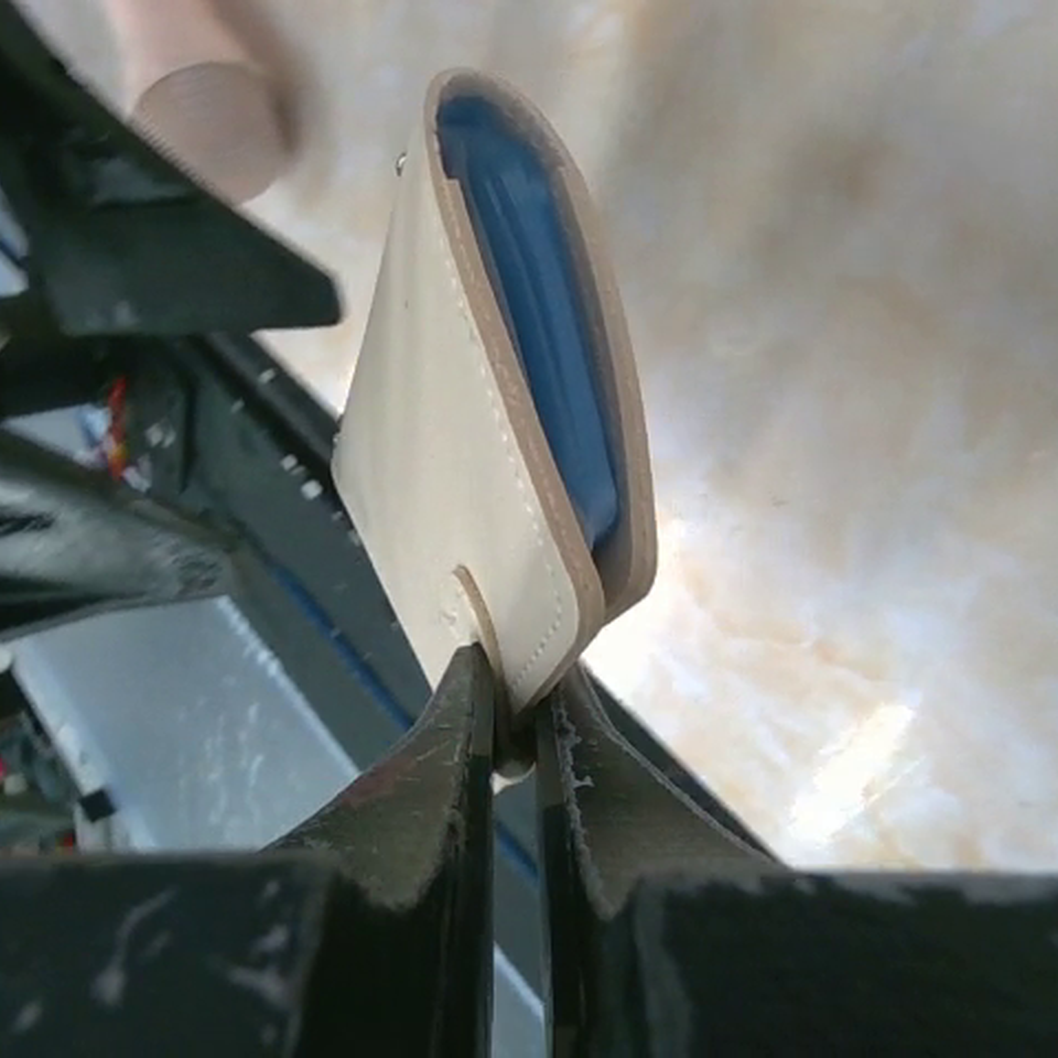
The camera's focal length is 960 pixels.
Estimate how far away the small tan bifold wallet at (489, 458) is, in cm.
12.2
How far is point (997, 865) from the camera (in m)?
0.216
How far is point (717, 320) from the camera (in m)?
0.229
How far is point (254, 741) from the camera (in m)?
0.523
